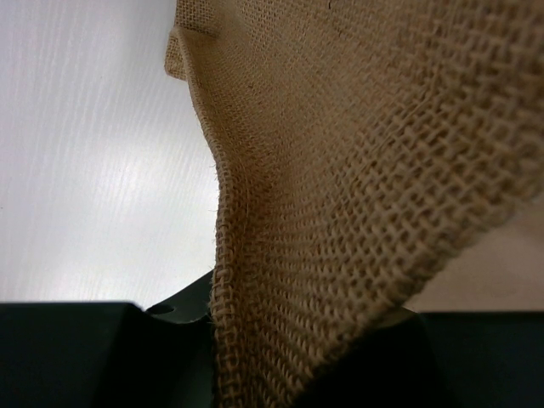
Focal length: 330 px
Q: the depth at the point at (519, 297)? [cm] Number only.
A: 18.8
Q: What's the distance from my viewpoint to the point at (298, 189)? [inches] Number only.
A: 3.3
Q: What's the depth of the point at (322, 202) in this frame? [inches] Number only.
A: 2.9
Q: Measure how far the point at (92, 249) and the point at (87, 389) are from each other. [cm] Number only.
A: 28.3
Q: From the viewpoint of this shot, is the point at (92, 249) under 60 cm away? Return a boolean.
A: True
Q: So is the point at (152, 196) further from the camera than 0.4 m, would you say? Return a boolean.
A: False
